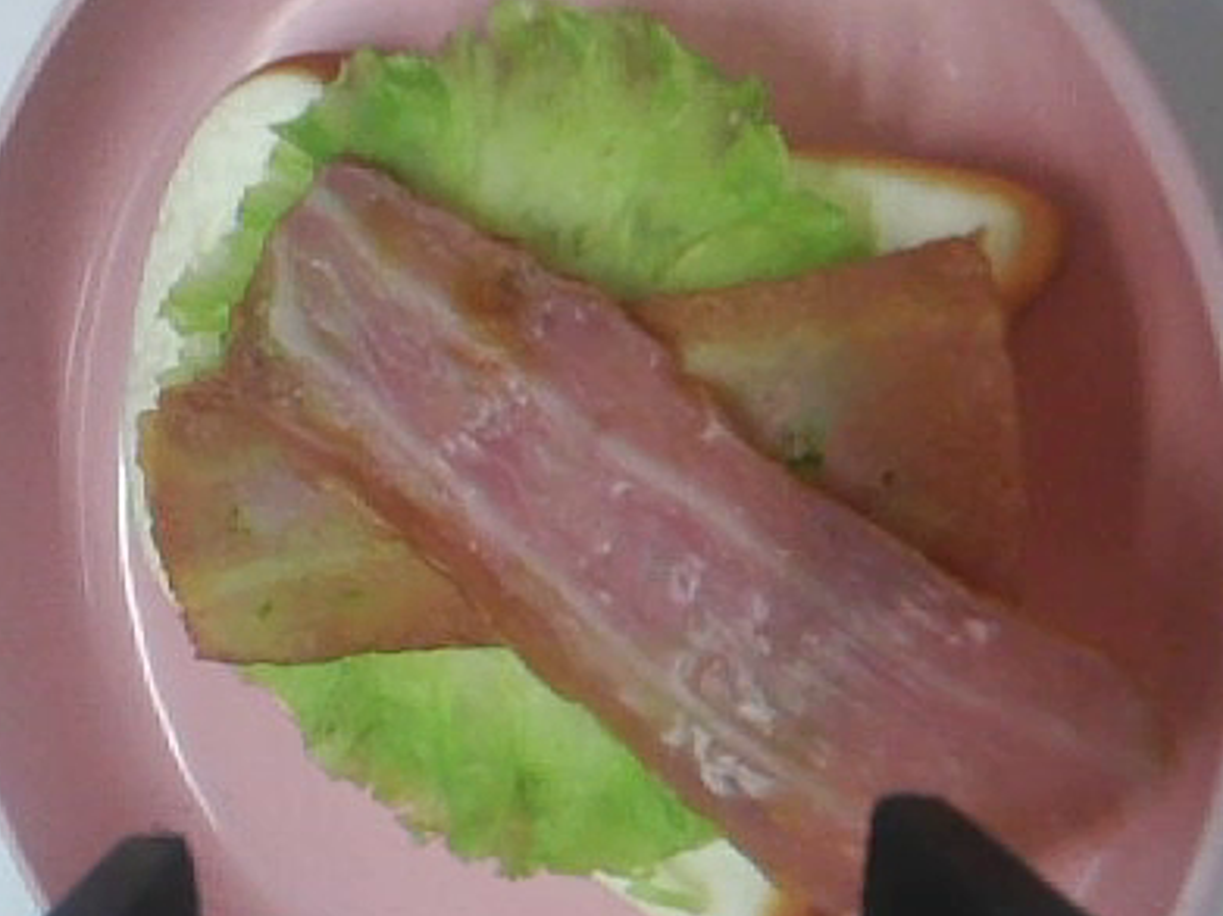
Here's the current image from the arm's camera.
How far does the bacon strip at 774,651 extend at its longest? Give it in cm.

12.5 centimetres.

